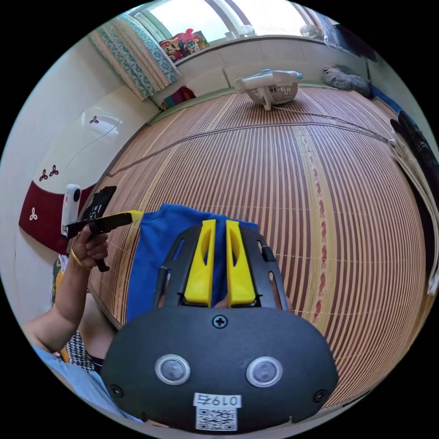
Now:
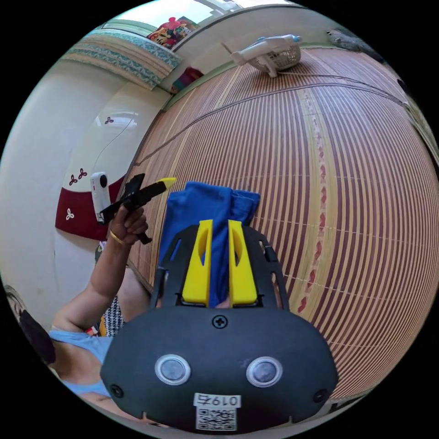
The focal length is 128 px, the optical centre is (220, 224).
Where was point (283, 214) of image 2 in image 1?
[286, 248]
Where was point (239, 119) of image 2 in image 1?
[234, 145]
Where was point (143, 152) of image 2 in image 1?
[118, 164]
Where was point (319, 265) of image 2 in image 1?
[324, 295]
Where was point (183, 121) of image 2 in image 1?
[168, 138]
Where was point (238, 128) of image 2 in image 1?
[232, 155]
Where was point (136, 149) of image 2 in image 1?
[112, 158]
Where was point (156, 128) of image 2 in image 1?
[137, 141]
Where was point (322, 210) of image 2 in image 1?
[323, 243]
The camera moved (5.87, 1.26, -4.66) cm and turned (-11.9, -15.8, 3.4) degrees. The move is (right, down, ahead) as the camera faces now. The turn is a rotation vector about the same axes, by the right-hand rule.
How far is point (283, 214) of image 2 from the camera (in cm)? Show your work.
Same point in image 1: (286, 248)
Lens distortion: too large to triangulate
Depth: about 22.6 cm
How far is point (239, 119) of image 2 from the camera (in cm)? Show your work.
Same point in image 1: (234, 145)
Lens distortion: too large to triangulate
Depth: about 35.0 cm
